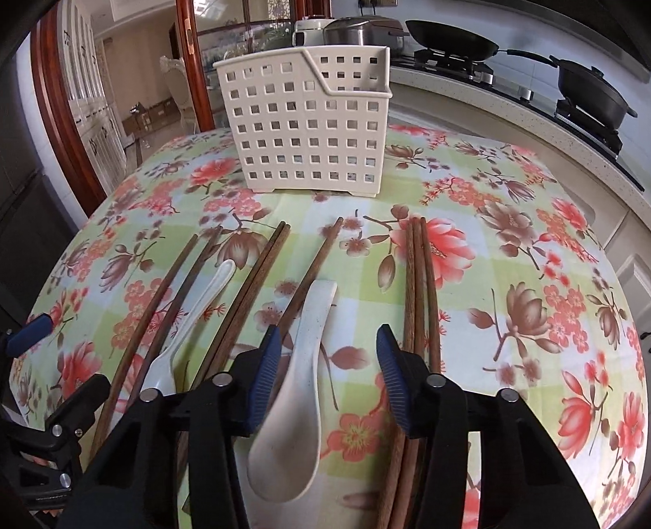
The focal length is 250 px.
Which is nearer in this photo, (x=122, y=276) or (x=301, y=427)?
(x=301, y=427)

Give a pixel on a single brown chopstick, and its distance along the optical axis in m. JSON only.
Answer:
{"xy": [313, 269], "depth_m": 0.190}

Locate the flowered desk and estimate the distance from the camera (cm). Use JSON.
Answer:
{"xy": [532, 253], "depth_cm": 19.4}

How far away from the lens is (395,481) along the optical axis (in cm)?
9.3

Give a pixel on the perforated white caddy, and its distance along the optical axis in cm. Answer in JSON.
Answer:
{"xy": [309, 121], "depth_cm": 19.5}

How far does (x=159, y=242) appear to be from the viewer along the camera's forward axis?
0.23m

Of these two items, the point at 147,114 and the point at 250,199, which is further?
the point at 147,114

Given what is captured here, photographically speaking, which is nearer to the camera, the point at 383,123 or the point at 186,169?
the point at 383,123

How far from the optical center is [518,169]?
30.9cm

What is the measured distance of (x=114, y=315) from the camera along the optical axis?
170mm

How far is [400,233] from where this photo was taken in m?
0.21

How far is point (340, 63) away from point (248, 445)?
32.8 cm

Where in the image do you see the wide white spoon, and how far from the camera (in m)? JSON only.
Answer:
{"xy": [291, 393], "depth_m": 0.122}

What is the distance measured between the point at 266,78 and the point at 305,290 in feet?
0.57

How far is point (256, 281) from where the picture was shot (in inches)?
7.25

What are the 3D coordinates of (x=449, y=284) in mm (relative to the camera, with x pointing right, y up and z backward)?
(94, -15, -177)

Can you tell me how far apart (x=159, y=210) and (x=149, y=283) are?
12.4cm

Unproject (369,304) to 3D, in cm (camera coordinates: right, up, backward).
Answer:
(3.0, -2.7, -17.1)

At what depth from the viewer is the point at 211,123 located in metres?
1.14

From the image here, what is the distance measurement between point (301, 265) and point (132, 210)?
27.9cm

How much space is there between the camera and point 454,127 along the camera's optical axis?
18.61 inches
